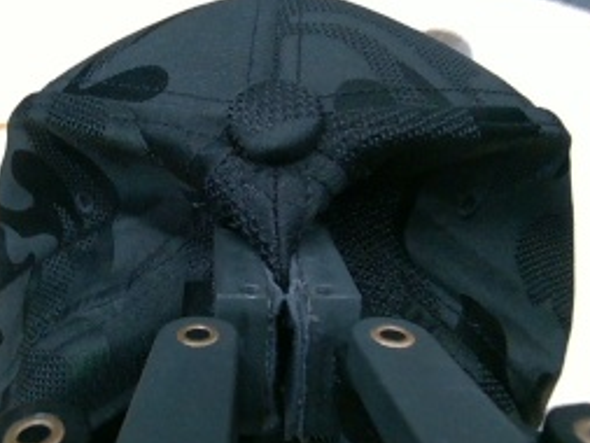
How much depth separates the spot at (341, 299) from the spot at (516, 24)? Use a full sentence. Subtracting the depth of the spot at (341, 299) from that of the spot at (516, 24) gives 34.2 centimetres.
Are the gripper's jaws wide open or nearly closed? The gripper's jaws are nearly closed, with only a narrow gap between their tips.
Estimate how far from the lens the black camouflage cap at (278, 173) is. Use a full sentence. The photo places the black camouflage cap at (278, 173) at a depth of 8.9 centimetres.
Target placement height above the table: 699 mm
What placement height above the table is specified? The specified placement height above the table is 699 mm.
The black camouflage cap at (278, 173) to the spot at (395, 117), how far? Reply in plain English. Straight-line distance, the black camouflage cap at (278, 173) to the spot at (395, 117): 2.3 centimetres.
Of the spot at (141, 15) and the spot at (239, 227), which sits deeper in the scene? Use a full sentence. Comparing the spot at (239, 227) and the spot at (141, 15), the more distant object is the spot at (141, 15).
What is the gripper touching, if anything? The gripper appears to be touching the fabric of a dark patterned cap, just below its top button.
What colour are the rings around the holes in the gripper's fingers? The rings around the holes are a copper or bronze colour.
